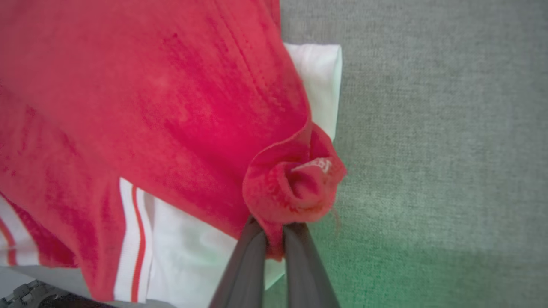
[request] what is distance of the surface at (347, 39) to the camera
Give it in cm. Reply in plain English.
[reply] About 9.6 cm from the camera.
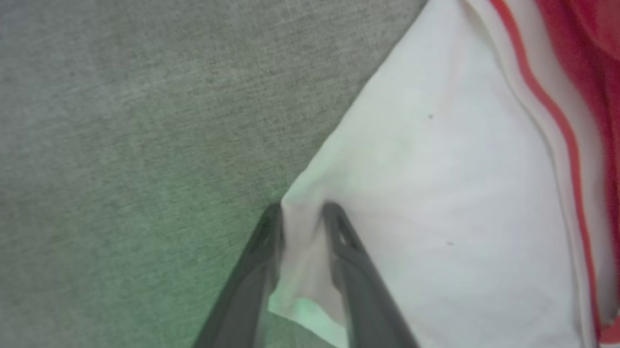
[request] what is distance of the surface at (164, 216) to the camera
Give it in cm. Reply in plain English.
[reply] About 9.7 cm from the camera.
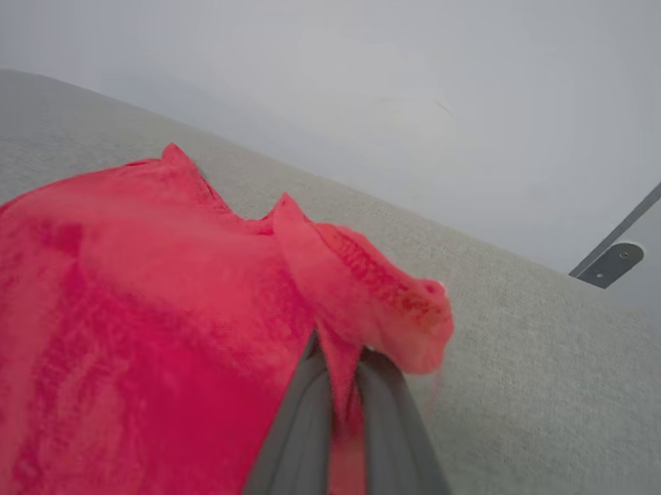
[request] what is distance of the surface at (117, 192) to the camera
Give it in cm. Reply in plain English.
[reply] About 28.0 cm from the camera.
